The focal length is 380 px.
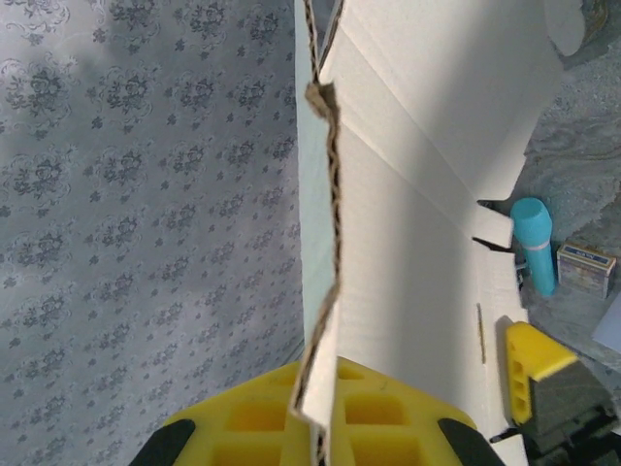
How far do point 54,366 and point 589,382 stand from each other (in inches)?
23.54

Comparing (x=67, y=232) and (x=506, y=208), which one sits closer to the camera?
(x=67, y=232)

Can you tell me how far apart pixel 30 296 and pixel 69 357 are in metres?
0.12

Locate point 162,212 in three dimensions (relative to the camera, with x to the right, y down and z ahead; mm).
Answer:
(-205, -29, 520)

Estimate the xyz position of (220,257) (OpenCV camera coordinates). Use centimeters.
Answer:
(-15.5, 4.1, 64.4)

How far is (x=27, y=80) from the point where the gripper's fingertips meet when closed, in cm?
41.3

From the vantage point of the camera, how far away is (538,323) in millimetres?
771

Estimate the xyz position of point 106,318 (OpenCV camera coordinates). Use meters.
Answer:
(-0.291, 0.121, 0.533)

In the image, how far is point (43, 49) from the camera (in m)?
0.35

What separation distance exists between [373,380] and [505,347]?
24.3 centimetres

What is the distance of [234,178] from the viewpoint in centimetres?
58.5

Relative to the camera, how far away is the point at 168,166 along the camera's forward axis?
1.624ft

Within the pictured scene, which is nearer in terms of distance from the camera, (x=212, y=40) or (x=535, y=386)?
(x=535, y=386)

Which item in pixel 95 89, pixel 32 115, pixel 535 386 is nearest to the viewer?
pixel 535 386

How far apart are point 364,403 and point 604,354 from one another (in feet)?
2.73

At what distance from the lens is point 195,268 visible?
0.61 meters

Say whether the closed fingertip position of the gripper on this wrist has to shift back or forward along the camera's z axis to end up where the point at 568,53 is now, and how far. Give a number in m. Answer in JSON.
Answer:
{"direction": "forward", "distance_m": 0.197}

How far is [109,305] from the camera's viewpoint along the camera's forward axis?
527 millimetres

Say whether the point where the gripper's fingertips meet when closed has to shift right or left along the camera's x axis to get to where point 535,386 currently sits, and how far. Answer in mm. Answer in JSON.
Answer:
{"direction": "right", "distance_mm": 143}

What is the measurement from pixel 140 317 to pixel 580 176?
1.987 ft

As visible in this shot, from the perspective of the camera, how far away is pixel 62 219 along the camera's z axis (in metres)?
0.43

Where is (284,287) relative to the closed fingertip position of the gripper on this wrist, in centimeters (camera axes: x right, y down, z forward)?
(-6.0, 8.3, 73.4)

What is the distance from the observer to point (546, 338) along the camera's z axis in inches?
10.25

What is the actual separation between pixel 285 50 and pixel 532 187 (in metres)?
0.38

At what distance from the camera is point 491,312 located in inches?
10.89

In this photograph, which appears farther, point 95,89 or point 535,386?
point 95,89

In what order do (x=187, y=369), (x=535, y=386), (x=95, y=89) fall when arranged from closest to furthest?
(x=535, y=386), (x=95, y=89), (x=187, y=369)
